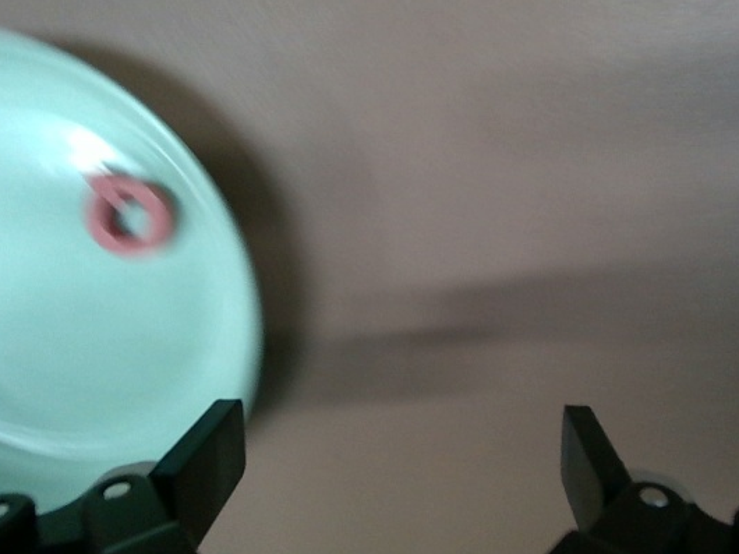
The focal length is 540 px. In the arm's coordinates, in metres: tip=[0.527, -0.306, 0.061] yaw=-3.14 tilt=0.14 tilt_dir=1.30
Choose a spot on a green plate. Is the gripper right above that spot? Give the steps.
Green plate: at (116, 345)
Where the gripper would land: (420, 336)
Offset right in the image ~ -0.132 m
Offset up in the image ~ -0.003 m
Image right, in the arm's axes = (cos(yaw), sin(yaw)) = (cos(-3.14), sin(-3.14)) = (-1.000, -0.002)
Image up, in the arm's axes = (-sin(yaw), cos(yaw)) = (0.002, -1.000)
Move = offset right * image right + offset up * image up = -0.132 * (-1.000, -0.002) + (-0.003) * (0.002, -1.000) = (0.132, 0.003) m
Goal = tip + move = (0.527, -0.306) + (0.132, 0.003) = (0.659, -0.303) m
Distance to move = sqrt(0.132**2 + 0.003**2) = 0.132 m
Lined up (within 0.02 m)? 0.132 >= 0.02, so no
